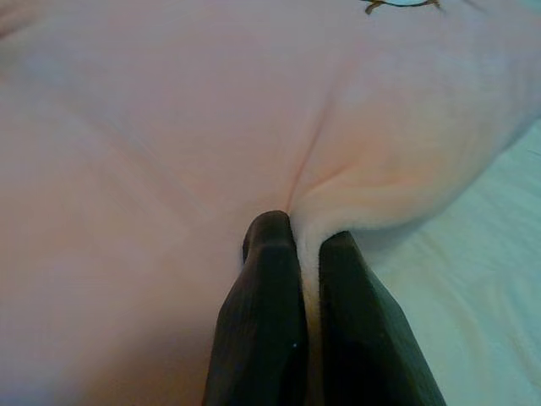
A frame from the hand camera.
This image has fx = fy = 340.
- In this photo, does the point at (410, 126) lie less than 81 mm from the point the shot was taken from?
A) No
B) Yes
- A)
- From the camera, how far is the point at (91, 190)?
A) 101 mm
B) 206 mm
- A)
- how far apart the point at (83, 224) and the point at (91, 190)
- 11 mm.
- between the point at (120, 238) and the point at (238, 96) which is further from camera
A) the point at (120, 238)
B) the point at (238, 96)
- B)
- Estimate depth: the point at (296, 225).
A) 44 mm
B) 81 mm
- B)
- Tell me the distance between the point at (296, 225) and the point at (410, 126).
A) 219 mm
B) 116 mm
C) 33 mm
D) 62 mm
- D)
- Depth of the point at (64, 173) from the viewer?
A) 177 mm
B) 103 mm
C) 522 mm
D) 304 mm
- B)
